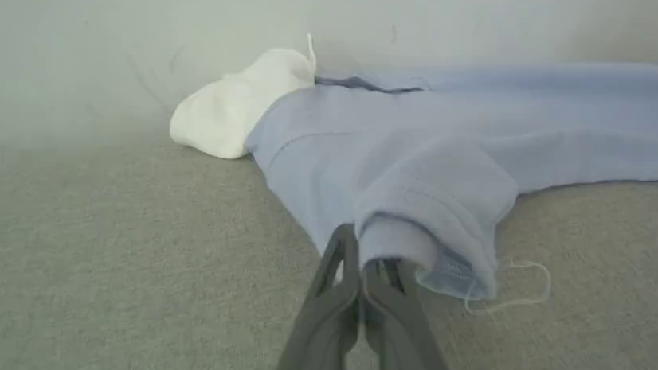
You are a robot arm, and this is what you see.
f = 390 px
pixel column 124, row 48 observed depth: 39.1 cm.
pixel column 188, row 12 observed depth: 37.6 cm.
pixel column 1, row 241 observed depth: 24.8 cm.
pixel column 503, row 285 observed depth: 18.9 cm.
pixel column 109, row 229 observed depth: 24.6 cm.
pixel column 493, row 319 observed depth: 17.7 cm.
